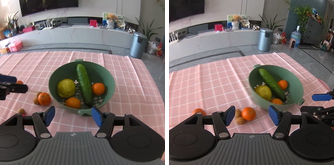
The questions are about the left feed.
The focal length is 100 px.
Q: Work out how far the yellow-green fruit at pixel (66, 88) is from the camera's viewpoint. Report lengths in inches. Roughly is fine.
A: 11 inches.
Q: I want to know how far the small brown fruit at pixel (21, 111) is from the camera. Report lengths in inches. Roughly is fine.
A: 11 inches.
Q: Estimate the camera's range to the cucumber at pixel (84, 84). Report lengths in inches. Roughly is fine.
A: 12 inches.
